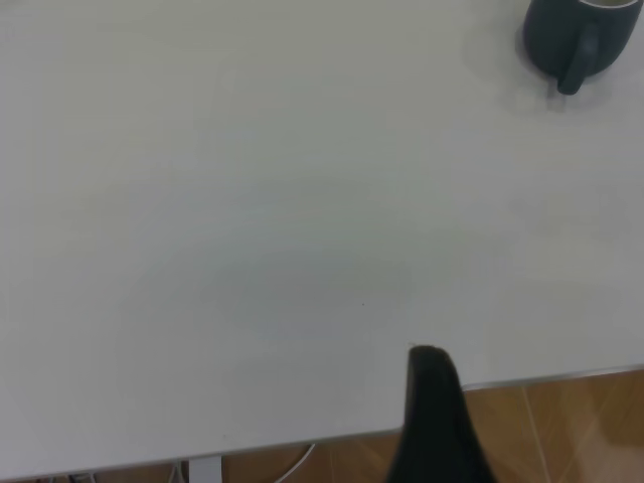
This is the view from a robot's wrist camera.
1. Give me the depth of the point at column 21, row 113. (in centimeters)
54.2
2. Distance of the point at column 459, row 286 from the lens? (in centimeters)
47.3
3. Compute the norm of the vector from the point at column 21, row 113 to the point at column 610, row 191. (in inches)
19.8
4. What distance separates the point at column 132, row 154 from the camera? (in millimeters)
524
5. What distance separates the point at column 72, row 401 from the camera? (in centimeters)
44.2
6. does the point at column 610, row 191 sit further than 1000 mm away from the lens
No
